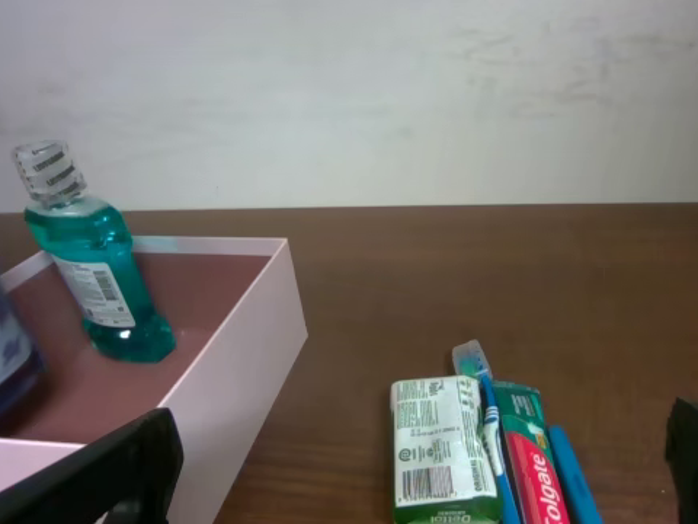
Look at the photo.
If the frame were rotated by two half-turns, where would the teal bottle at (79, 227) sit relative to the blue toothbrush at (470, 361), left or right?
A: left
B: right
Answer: A
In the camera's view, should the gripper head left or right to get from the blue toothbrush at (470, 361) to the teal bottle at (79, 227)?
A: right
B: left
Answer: B
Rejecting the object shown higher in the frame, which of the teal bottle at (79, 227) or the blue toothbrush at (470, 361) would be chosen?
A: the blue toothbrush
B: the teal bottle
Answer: A
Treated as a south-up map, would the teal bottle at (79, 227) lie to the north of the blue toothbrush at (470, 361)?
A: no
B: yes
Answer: A
